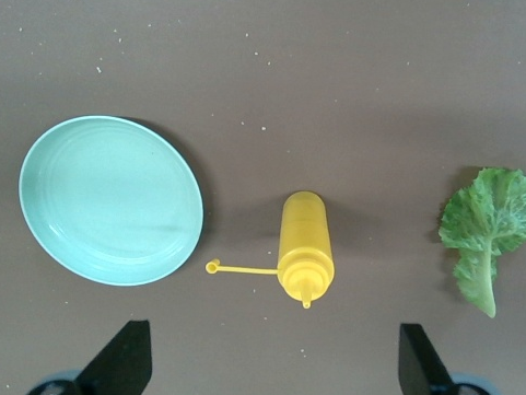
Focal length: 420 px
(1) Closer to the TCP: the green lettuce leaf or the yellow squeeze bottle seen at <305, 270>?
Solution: That would be the yellow squeeze bottle.
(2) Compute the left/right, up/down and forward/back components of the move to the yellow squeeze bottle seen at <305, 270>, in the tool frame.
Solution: It's 1.1cm right, 3.3cm down and 17.0cm forward.
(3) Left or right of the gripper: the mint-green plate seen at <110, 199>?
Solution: Left!
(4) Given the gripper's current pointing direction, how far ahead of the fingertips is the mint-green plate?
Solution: Around 31.5cm forward.
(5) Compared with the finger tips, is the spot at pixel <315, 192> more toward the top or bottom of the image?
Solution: The spot at pixel <315, 192> is nearer the top of the image than the finger tips.
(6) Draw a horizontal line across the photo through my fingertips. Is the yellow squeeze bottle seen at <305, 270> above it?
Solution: Yes.
